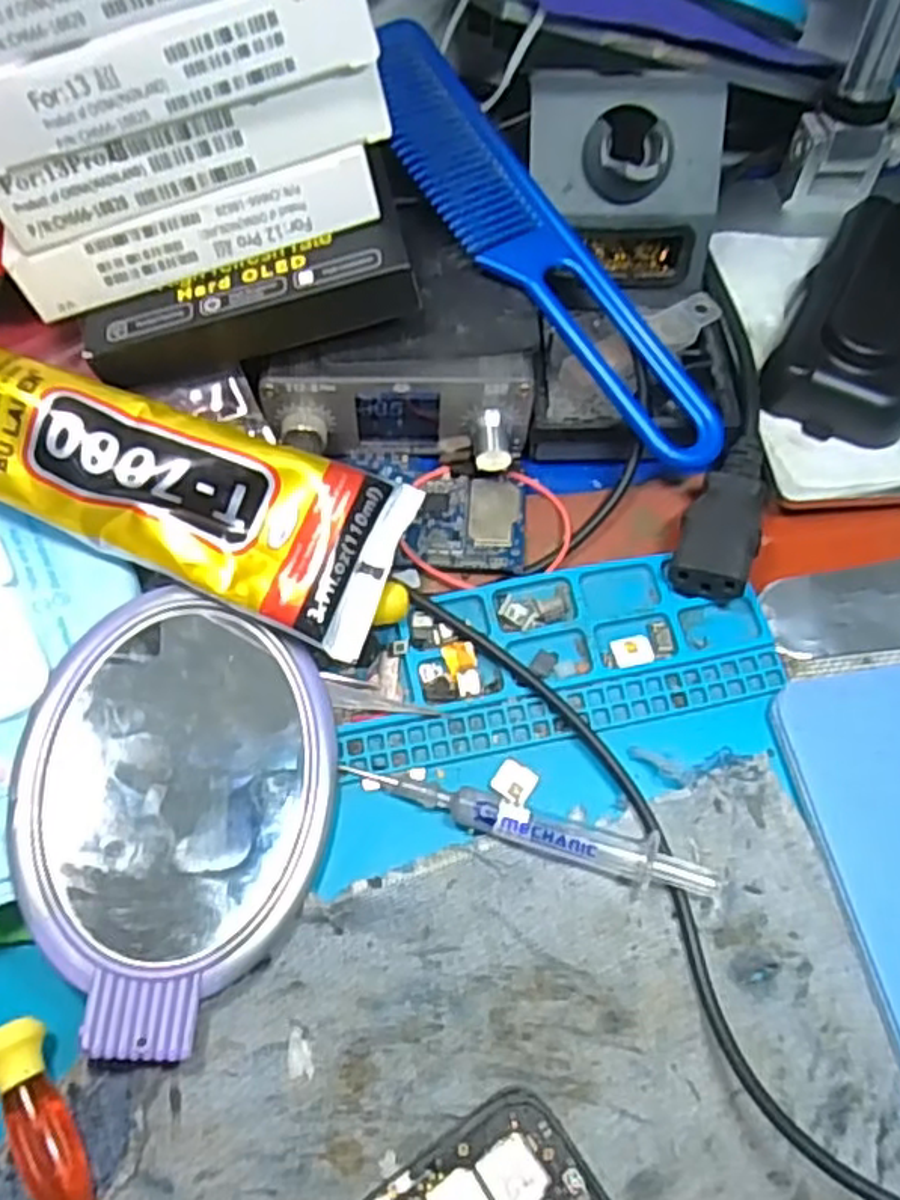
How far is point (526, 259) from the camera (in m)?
0.293
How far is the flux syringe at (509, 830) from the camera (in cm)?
24.6
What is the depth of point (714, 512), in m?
0.274
